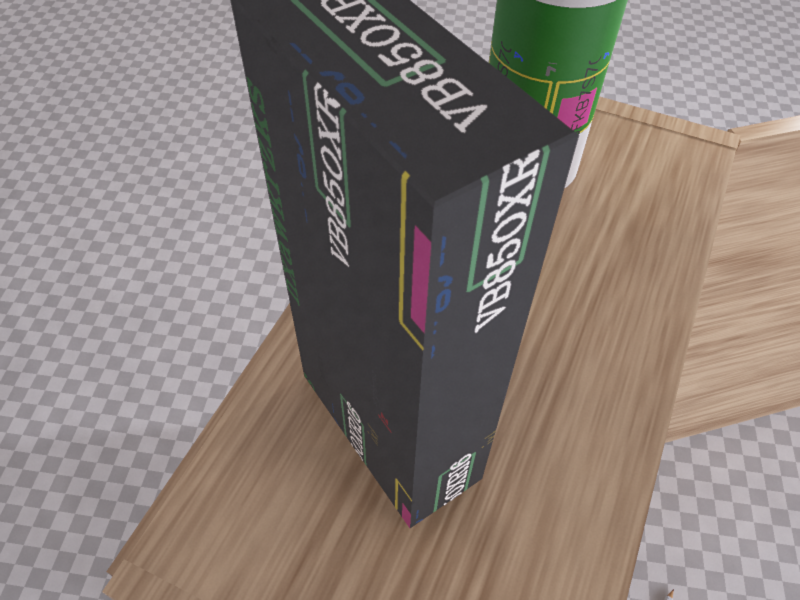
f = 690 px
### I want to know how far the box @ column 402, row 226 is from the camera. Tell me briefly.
In camera coordinates, the box @ column 402, row 226 has a depth of 14.6 centimeters.

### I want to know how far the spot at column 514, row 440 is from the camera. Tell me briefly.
In camera coordinates, the spot at column 514, row 440 has a depth of 30.3 centimeters.

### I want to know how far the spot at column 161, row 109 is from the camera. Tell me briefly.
In camera coordinates, the spot at column 161, row 109 has a depth of 121.7 centimeters.

